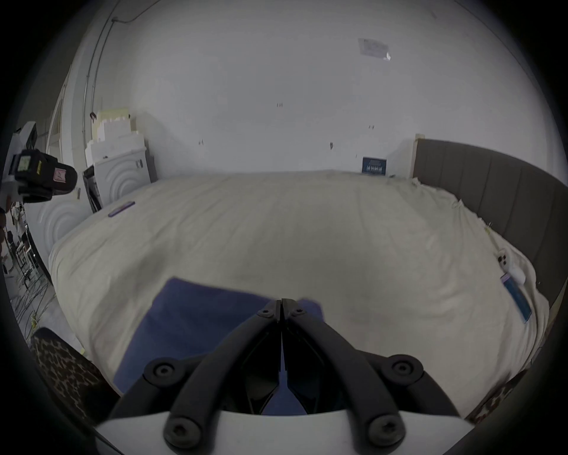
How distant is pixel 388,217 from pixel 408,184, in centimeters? Measured in 3D, the distance from pixel 408,184 to pixel 388,217 is 51 cm.
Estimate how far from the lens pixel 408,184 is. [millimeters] The z-distance from the camera to pixel 408,184 is 706 mm.
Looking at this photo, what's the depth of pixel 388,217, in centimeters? Seen from the camera, pixel 388,217 lies at a depth of 41 cm.
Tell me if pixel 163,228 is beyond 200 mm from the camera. yes
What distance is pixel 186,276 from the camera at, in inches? Pixel 186,276 lies at roughly 10 in from the camera.
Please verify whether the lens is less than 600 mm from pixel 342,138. no
